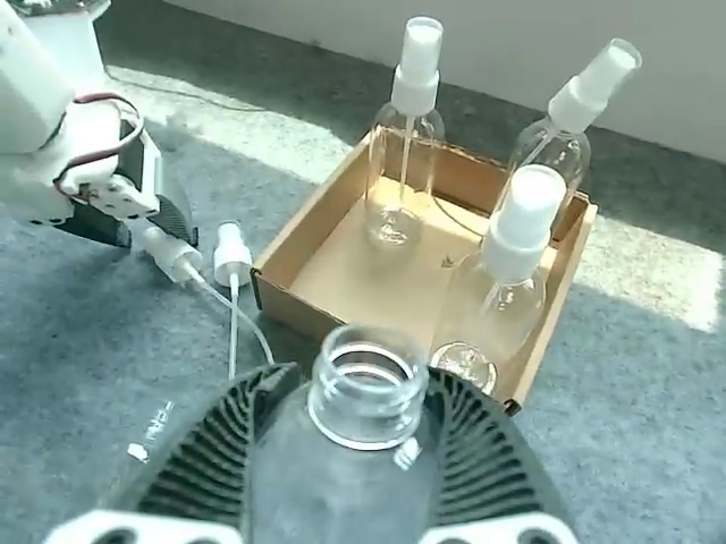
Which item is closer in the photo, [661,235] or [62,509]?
[62,509]

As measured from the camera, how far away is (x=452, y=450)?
0.309 feet

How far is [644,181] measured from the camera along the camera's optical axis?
39.2 centimetres

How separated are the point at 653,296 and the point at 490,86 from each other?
0.735ft

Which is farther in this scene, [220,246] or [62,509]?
[220,246]

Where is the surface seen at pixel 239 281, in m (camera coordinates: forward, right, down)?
(0.306, -0.081, 0.005)

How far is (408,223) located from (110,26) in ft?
1.203

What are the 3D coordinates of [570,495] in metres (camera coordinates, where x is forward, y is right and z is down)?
(0.251, 0.095, 0.109)

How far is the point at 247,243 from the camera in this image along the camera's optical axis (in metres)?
0.333

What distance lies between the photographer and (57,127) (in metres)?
0.207

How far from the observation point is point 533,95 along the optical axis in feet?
1.419

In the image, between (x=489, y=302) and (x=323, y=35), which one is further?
(x=323, y=35)

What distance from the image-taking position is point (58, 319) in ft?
0.956

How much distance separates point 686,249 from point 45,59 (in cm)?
38.0

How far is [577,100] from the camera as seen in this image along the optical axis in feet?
0.790

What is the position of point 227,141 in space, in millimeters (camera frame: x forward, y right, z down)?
(392, -113, -101)

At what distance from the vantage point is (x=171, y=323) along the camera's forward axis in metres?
0.295

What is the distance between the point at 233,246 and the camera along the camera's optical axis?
0.309 metres

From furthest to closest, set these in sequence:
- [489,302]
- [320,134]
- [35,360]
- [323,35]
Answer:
1. [323,35]
2. [320,134]
3. [35,360]
4. [489,302]

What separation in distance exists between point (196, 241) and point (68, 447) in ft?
0.431

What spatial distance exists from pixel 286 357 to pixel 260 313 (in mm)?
34

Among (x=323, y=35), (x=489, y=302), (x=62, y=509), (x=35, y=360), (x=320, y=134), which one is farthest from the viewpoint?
(x=323, y=35)

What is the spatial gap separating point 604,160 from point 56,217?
373 millimetres
